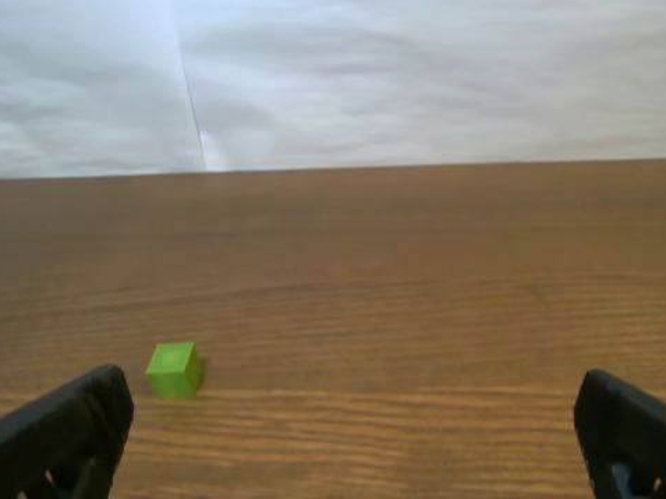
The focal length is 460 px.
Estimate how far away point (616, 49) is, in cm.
54.4
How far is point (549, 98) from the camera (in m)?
0.58
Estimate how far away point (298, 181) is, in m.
0.61
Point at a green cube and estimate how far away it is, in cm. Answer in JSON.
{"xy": [173, 370], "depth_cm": 30.7}
